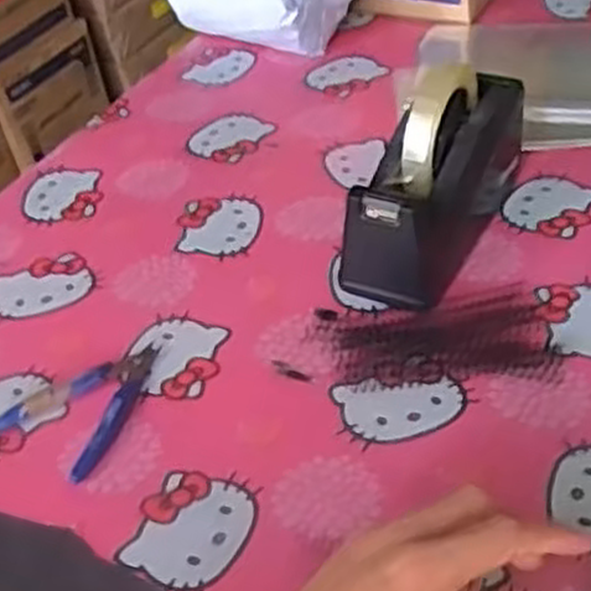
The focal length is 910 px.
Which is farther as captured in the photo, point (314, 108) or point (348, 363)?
point (314, 108)

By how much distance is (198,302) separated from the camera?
722mm

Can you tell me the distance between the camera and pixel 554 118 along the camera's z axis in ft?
2.879

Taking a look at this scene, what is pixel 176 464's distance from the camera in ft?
1.962

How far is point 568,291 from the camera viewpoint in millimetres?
680

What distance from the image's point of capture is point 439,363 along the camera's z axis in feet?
2.078

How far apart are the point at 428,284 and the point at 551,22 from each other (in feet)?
1.630

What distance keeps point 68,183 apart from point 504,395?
1.572ft

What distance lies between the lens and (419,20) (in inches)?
41.93

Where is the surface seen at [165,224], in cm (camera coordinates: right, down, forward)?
(-11.3, -6.1, 80.8)

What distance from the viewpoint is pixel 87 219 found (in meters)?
0.837

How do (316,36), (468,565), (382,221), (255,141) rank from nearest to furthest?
(468,565) < (382,221) < (255,141) < (316,36)

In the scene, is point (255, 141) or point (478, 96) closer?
point (478, 96)

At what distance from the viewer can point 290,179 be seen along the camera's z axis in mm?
840

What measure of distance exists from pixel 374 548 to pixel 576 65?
0.752 meters

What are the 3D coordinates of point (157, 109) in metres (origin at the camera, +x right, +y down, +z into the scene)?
(-0.142, -0.192, 0.971)

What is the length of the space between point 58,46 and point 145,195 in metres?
1.710

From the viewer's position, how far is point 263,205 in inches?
32.10

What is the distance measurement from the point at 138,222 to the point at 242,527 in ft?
1.162

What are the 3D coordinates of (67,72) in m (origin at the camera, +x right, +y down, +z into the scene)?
(-0.583, -0.570, 2.419)

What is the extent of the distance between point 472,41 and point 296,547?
2.280 ft

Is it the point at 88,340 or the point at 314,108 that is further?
the point at 314,108

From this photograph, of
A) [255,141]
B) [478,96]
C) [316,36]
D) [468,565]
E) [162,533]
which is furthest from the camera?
[316,36]
